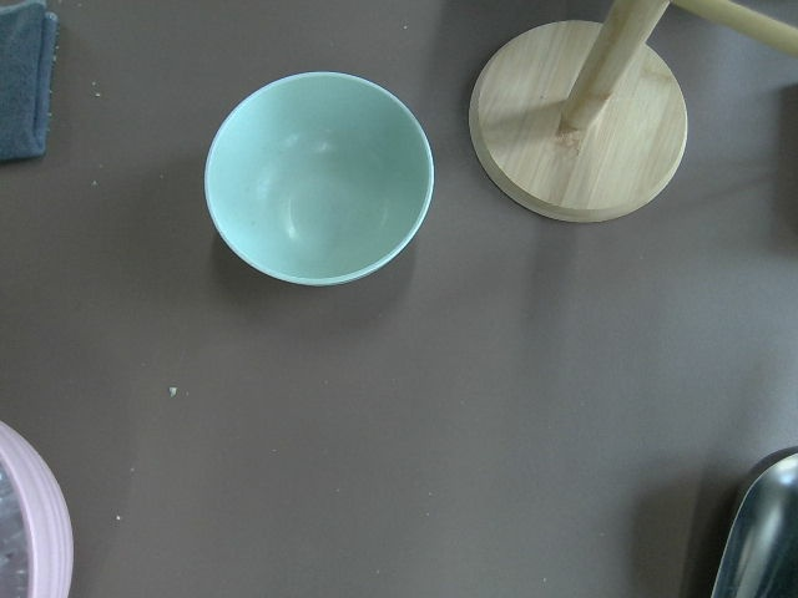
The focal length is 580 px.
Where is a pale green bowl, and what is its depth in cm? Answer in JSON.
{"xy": [319, 162], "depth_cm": 38.8}
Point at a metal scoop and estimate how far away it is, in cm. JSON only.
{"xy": [761, 553], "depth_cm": 32.2}
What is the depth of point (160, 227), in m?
0.39
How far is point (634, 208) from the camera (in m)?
0.39
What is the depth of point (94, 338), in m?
0.37
